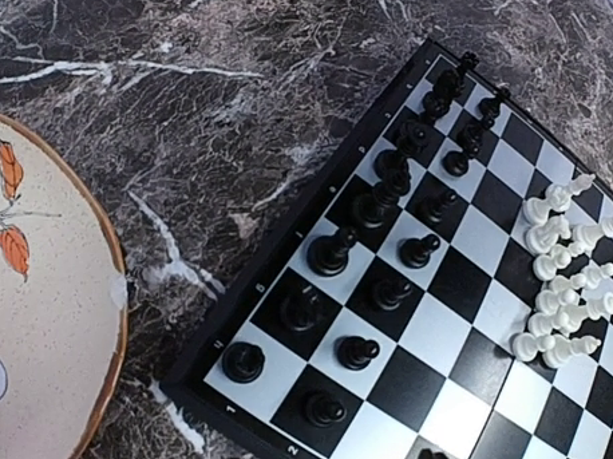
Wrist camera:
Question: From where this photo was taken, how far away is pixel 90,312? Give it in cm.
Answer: It's 17.9 cm away.

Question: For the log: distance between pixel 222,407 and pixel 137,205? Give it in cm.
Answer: About 10.7 cm.

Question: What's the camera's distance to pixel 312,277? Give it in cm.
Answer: It's roughly 21.2 cm from the lens.

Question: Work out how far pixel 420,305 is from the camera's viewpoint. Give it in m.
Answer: That's 0.220 m.

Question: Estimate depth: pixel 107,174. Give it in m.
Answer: The depth is 0.221 m.

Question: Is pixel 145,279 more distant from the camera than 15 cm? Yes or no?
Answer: Yes.

